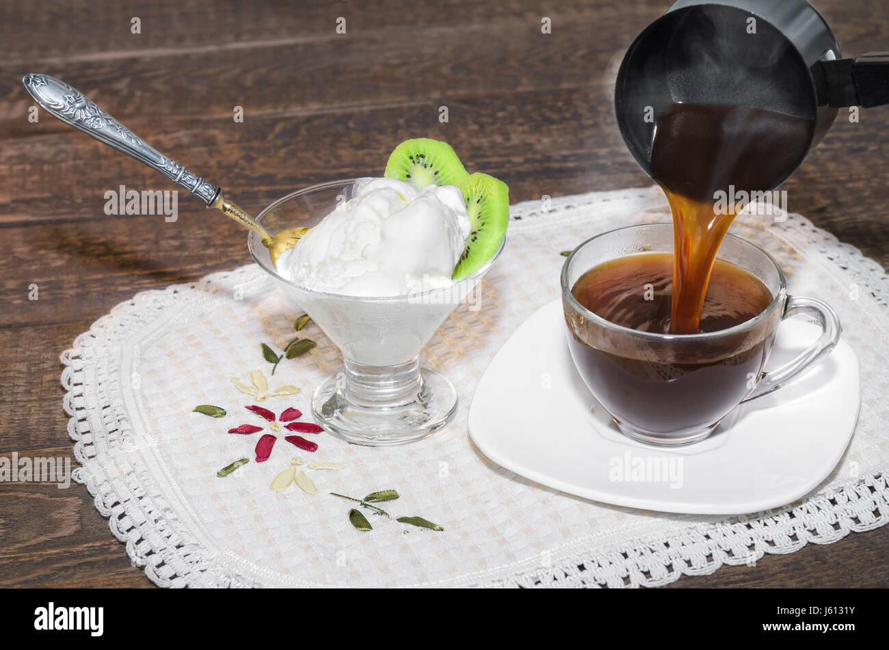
Give me the depth of the white saucer at <663, 478>.
Options: 13.9 centimetres | 27.7 centimetres | 55.2 centimetres | 110.0 centimetres
Answer: 55.2 centimetres
Distance of the glass dessert bowl at <370, 338> from the lens?
Options: 119.3 centimetres | 58.0 centimetres
Answer: 58.0 centimetres
So how far is the white saucer at <663, 478> from the kiwi slice at <483, 221>?
Options: 6.1 centimetres | 12.3 centimetres
Answer: 12.3 centimetres
